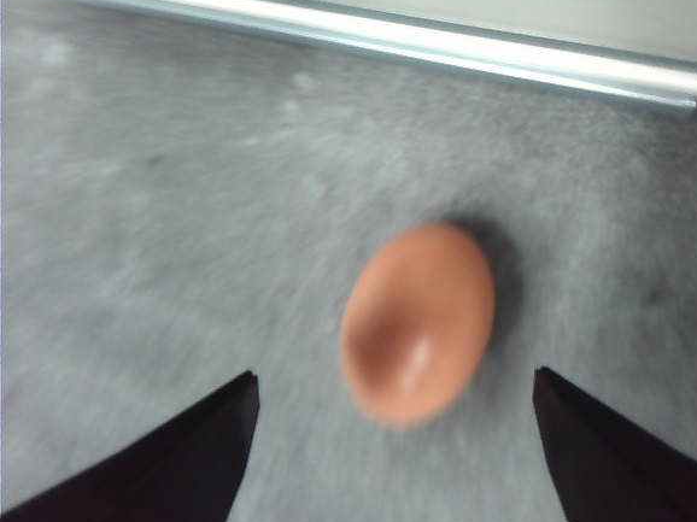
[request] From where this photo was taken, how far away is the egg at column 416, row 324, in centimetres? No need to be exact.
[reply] 15
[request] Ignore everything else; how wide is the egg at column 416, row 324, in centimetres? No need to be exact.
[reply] 4
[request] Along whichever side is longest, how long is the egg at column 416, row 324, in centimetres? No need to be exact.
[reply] 6
